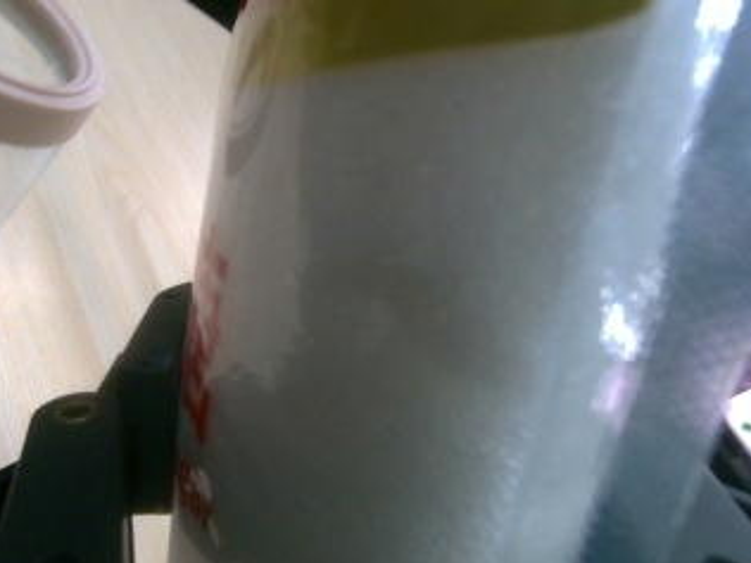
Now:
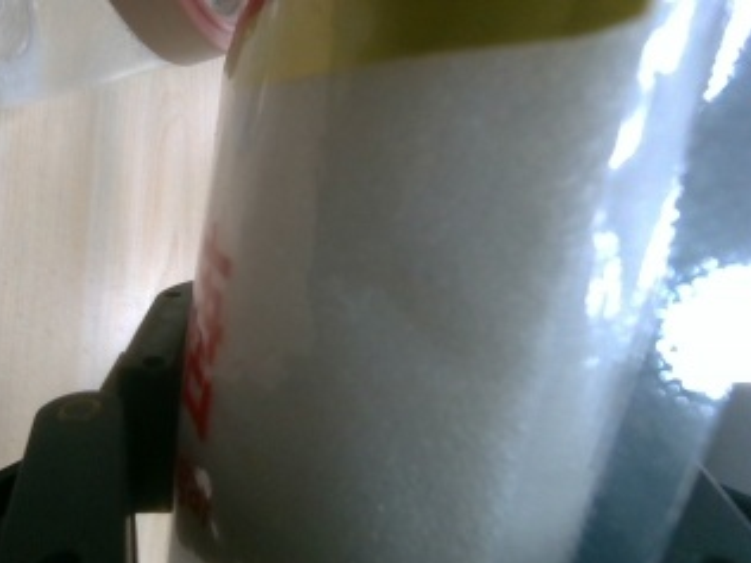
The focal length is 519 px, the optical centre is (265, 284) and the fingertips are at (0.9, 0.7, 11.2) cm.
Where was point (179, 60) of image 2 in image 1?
[66, 143]
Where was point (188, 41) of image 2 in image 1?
[60, 119]
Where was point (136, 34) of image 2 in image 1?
[10, 143]
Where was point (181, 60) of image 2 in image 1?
[68, 141]
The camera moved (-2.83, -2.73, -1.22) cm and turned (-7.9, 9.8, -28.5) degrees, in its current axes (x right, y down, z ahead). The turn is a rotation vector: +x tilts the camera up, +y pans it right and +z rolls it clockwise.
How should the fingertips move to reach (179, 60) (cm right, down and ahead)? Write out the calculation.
In image 1: (66, 143)
Lens distortion: small
Without the rotation = (66, 143) rotated by (7.9, -9.8, 28.5) degrees = (70, -63)
Parallax in y = -63 - 60 = -123 px
Pixels from centre = -63 - 284 = -347 px
Depth = (focal length * move down - pixels from centre * move ahead) / parallax = (519 * (-2.73) - (-347) * (-1.22)) / (-123) = (-1416.87 - 423.34) / (-123) = -1840.21 / (-123) = 15.0 cm
Right of the camera = (x - centre x) * depth / focal length = (179 - 265) * 15.0 / 519 = -2.5 cm
Down from the camera = (y - centre y) * depth / focal length = (60 - 284) * 15.0 / 519 = -6.5 cm
From the fingertips = (right, down, depth) - fingertips = (-2.5, -6.5, 15.0) - (0.9, 0.7, 11.2) = (-3.4, -7.2, 3.8) cm
Would the fingertips close on that exact spot? no
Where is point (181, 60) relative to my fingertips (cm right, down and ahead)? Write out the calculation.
In image 1: (68, 141)
Lens distortion: small
Without the rotation = (68, 141) rotated by (7.9, -9.8, 28.5) degrees = (73, -64)
Parallax in y = -64 - 60 = -124 px
Pixels from centre = -64 - 284 = -348 px
Depth = (focal length * move down - pixels from centre * move ahead) / parallax = (519 * (-2.73) - (-348) * (-1.22)) / (-124) = (-1416.87 - 424.56) / (-124) = -1841.43 / (-124) = 14.9 cm
Right of the camera = (x - centre x) * depth / focal length = (181 - 265) * 14.9 / 519 = -2.4 cm
Down from the camera = (y - centre y) * depth / focal length = (60 - 284) * 14.9 / 519 = -6.4 cm
From the fingertips = (right, down, depth) - fingertips = (-2.4, -6.4, 14.9) - (0.9, 0.7, 11.2) = (-3.3, -7.1, 3.7) cm
Would the fingertips close on that exact spot? no
